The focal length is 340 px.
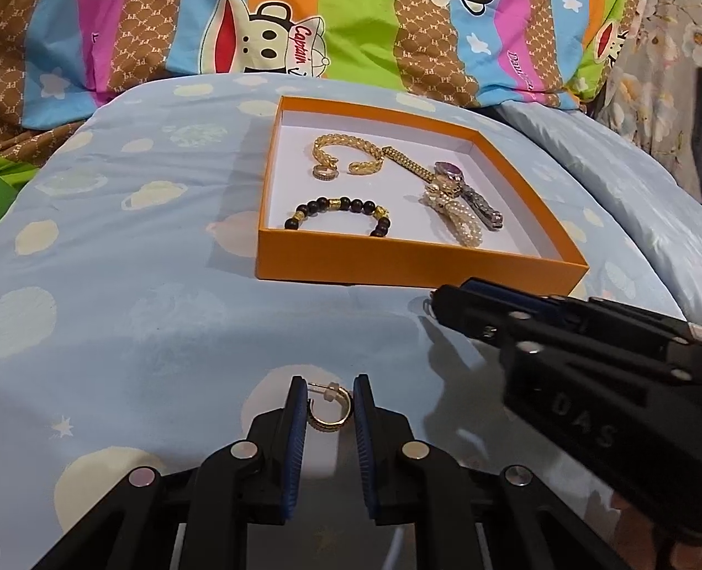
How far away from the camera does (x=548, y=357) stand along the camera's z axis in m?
0.076

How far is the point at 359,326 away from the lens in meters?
0.158

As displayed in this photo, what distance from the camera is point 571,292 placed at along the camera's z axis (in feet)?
0.668

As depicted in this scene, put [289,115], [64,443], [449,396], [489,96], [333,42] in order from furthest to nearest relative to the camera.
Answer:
1. [489,96]
2. [333,42]
3. [289,115]
4. [449,396]
5. [64,443]

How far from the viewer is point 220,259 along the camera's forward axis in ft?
0.549

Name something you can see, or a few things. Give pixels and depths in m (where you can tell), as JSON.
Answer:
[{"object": "gold hoop earring", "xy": [327, 411]}, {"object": "orange tray", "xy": [417, 261], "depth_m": 0.166}]

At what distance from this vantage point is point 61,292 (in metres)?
0.128

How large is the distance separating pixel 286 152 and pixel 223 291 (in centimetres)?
15.1

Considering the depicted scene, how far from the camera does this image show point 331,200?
212mm

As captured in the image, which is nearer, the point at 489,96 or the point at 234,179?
the point at 234,179

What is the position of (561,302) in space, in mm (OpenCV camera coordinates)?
(91, 6, 126)

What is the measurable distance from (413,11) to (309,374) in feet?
2.270

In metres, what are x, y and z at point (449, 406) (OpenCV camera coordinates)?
(0.044, 0.053, 0.140)

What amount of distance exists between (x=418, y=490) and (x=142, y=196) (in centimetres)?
22.4

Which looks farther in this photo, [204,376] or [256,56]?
[256,56]

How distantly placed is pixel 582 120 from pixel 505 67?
36.4 cm

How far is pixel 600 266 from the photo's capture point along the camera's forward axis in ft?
0.855

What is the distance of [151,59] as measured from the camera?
1.245 ft
